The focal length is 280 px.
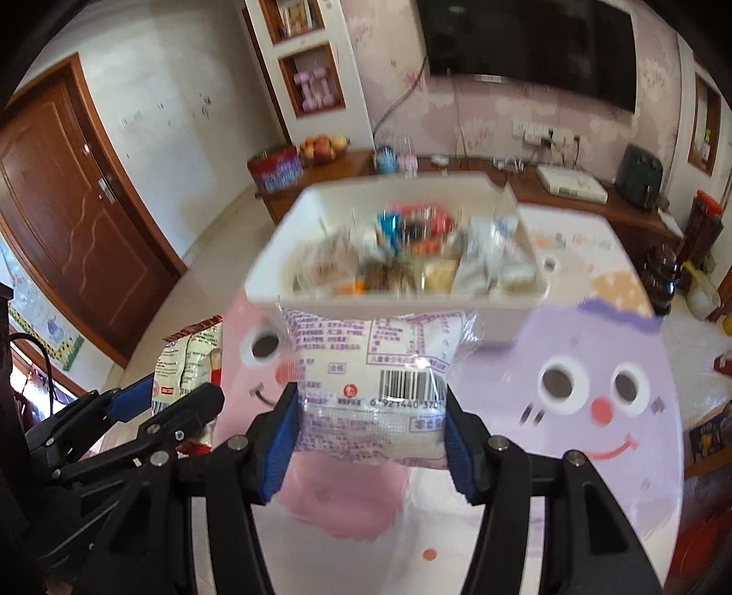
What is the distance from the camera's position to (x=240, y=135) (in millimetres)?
2040

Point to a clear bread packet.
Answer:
(373, 375)

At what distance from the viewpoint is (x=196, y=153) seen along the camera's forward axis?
5.463 ft

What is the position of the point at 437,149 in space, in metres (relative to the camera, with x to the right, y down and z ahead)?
(0.374, -0.874, 1.259)

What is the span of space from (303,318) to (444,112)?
1447 mm

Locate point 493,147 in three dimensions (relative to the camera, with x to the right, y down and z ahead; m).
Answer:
(0.651, -0.864, 1.144)

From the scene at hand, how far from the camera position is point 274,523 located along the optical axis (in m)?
0.210

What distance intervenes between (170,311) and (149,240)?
22.69 inches

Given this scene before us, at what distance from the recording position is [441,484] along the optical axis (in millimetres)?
211

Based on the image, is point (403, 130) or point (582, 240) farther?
point (403, 130)

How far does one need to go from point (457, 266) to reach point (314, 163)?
1170 mm

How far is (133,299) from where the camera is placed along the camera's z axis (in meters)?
1.523

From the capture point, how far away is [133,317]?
152.7 centimetres

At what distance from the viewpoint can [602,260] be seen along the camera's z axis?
12.57 inches

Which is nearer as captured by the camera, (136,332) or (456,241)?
(456,241)

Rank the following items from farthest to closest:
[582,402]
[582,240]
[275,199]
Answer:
[275,199]
[582,240]
[582,402]

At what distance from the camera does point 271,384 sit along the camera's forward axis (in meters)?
0.313

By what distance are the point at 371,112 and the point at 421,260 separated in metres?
1.289
